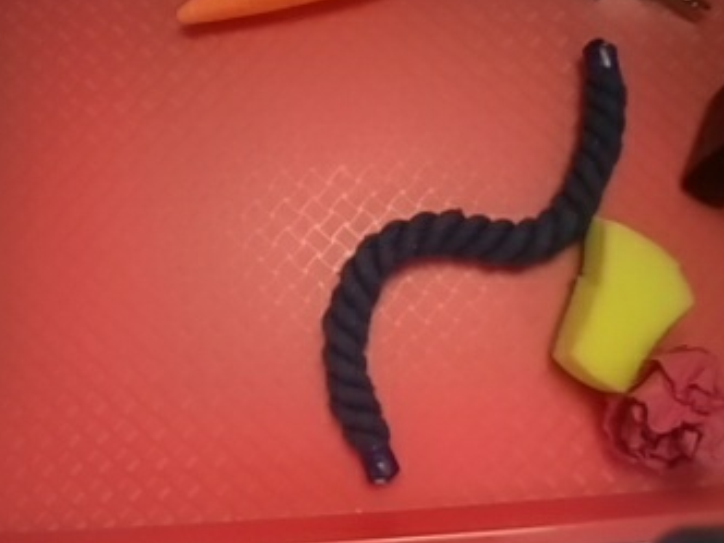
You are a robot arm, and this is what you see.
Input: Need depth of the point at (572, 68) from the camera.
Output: The point at (572, 68) sits about 0.32 metres away.
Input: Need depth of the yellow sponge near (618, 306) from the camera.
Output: The yellow sponge near (618, 306) sits about 0.28 metres away.
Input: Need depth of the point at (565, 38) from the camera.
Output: The point at (565, 38) sits about 0.32 metres away.
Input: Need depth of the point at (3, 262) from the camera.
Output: The point at (3, 262) sits about 0.30 metres away.
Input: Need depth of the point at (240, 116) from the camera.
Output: The point at (240, 116) sits about 0.31 metres away.
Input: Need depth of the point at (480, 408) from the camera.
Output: The point at (480, 408) sits about 0.29 metres away.
